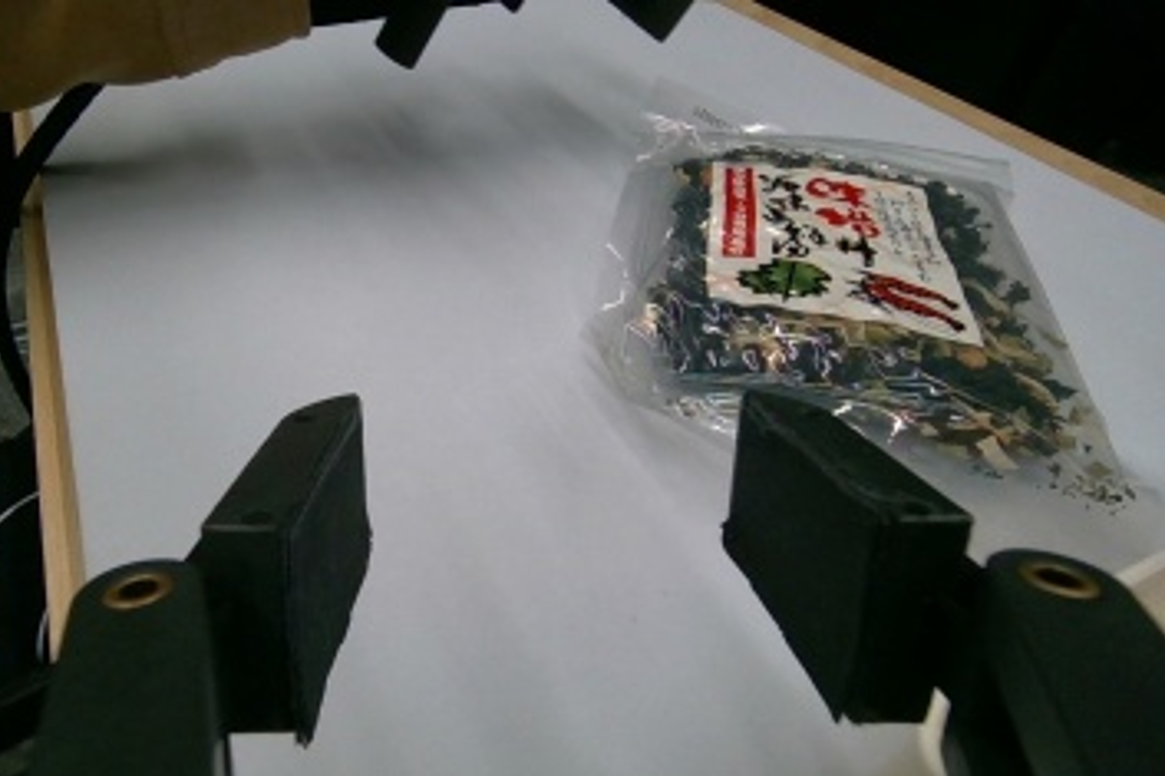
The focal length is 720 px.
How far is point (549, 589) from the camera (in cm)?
21.3
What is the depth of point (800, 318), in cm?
26.2
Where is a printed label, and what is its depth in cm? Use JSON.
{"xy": [823, 236], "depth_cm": 30.2}
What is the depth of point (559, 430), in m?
0.256
